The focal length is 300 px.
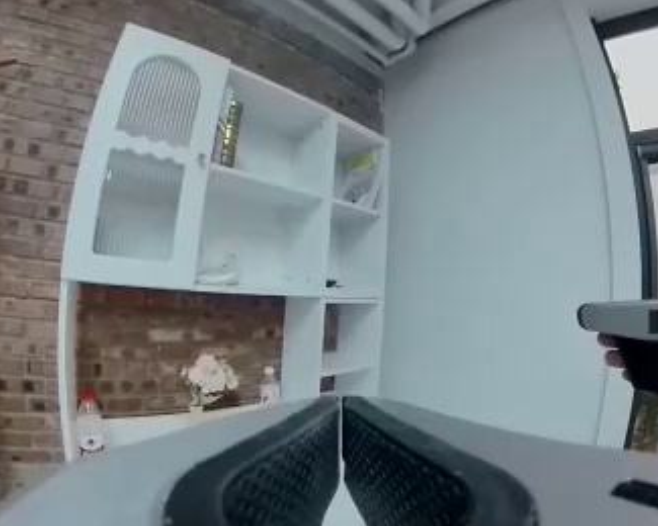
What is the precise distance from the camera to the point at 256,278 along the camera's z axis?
3.563ft

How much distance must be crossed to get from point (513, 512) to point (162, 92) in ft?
2.967

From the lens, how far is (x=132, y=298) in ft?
2.926

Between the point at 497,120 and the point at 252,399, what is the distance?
1548mm

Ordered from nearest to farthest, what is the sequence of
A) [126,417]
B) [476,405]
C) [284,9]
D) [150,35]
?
[150,35] < [126,417] < [476,405] < [284,9]

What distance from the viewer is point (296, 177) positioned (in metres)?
1.143

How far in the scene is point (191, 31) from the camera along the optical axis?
3.226 ft

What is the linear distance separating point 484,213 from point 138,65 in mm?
1283

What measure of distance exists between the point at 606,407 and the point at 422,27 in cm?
173.9

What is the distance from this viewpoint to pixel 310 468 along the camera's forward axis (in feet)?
0.290

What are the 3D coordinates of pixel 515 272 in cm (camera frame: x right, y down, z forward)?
(70.3, 3.9, 104.7)

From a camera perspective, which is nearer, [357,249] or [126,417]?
[126,417]

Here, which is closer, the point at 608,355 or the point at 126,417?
the point at 608,355

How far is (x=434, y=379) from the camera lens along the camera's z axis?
1244 millimetres

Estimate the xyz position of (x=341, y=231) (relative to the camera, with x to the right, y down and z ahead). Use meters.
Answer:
(0.053, -0.138, 1.327)

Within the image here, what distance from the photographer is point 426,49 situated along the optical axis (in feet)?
4.841

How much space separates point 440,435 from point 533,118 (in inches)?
54.71

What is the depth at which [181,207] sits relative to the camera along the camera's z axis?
69.2 centimetres

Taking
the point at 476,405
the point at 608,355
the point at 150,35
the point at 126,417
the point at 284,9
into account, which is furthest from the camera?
the point at 284,9

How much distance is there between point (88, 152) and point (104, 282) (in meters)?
0.291

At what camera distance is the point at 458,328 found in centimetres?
119.8

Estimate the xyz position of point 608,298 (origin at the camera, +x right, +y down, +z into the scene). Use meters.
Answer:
(0.913, 0.125, 0.788)

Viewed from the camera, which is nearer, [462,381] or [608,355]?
[608,355]
